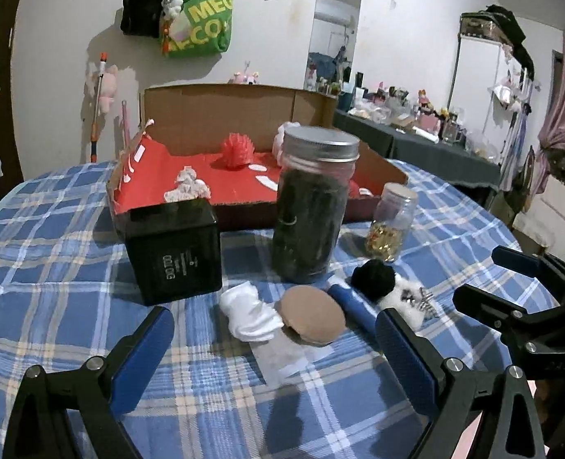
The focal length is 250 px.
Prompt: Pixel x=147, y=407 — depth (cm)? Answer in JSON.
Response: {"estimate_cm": 11.1}

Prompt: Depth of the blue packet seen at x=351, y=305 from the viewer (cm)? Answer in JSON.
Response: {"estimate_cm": 19.3}

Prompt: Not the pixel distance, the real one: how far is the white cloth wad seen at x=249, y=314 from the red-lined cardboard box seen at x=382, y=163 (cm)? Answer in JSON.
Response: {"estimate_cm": 30.4}

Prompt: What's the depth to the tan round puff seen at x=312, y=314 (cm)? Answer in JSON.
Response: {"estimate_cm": 17.8}

